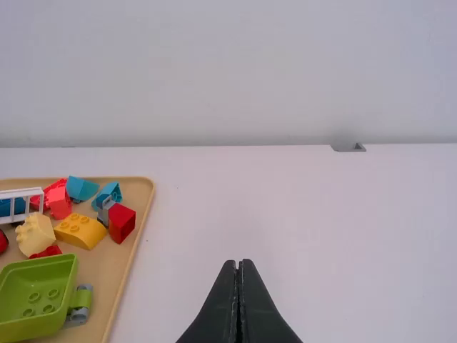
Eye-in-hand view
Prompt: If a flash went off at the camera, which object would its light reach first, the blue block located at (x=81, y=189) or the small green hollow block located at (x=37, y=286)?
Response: the small green hollow block

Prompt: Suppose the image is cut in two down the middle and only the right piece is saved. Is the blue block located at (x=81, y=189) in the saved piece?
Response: no

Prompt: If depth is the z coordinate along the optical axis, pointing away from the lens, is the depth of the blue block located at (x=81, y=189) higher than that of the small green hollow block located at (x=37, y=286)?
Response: yes

